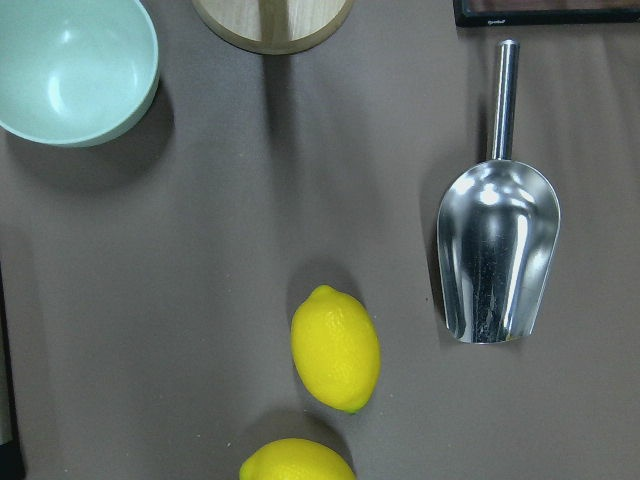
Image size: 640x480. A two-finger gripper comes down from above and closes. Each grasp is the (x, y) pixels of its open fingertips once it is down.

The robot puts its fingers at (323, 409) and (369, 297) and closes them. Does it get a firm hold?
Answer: Yes

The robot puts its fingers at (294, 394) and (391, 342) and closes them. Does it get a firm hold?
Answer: Yes

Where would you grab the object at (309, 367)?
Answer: [[288, 386], [378, 305]]

